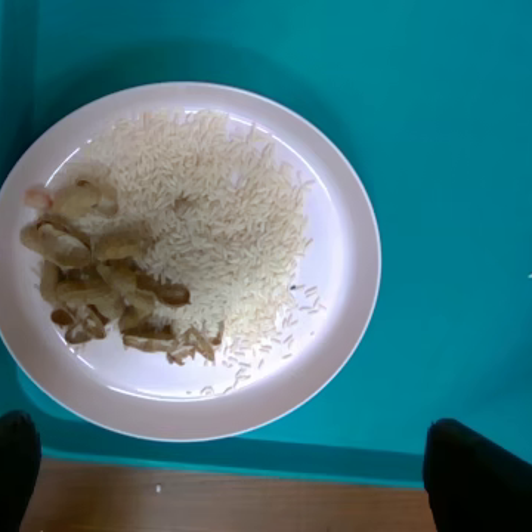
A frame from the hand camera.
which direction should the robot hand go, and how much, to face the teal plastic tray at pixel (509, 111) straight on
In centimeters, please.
13.2 cm right, 3.9 cm up.
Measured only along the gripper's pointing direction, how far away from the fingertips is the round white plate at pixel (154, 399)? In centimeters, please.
13.8 cm.
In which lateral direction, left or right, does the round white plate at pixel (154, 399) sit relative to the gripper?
Left.
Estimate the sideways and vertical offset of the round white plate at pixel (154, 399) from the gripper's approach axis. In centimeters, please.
4.4 cm left, 11.3 cm down.
